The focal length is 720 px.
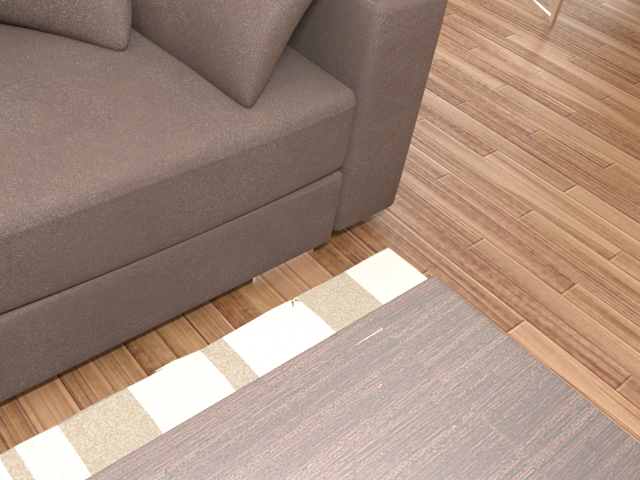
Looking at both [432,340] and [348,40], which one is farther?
[348,40]

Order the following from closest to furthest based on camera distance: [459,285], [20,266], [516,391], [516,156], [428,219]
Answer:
[516,391] < [20,266] < [459,285] < [428,219] < [516,156]

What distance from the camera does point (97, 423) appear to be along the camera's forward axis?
1575 mm

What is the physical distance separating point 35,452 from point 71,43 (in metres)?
0.92

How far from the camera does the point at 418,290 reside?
1231 mm

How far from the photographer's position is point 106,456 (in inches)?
59.8

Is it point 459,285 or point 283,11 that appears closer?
point 283,11

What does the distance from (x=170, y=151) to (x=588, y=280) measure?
1.35 m

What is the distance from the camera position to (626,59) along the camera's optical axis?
3336 mm

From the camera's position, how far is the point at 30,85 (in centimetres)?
151

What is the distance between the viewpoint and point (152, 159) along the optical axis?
142 centimetres

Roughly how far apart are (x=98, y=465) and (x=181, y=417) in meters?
0.21

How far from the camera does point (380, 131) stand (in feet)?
6.20

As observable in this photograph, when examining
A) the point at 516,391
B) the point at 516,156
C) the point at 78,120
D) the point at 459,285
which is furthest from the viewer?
the point at 516,156

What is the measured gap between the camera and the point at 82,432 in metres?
1.55

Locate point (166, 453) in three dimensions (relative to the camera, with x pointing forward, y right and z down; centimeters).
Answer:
(94, -20, 28)

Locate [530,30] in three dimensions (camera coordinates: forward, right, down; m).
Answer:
(3.44, 1.00, -1.00)

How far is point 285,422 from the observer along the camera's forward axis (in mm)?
1001

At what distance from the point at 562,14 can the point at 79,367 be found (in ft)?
9.83

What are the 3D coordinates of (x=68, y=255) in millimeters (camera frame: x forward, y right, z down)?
(1383, -493, 30)

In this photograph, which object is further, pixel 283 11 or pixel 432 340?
pixel 283 11

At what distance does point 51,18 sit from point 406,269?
1149 mm

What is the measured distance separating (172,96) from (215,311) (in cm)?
59
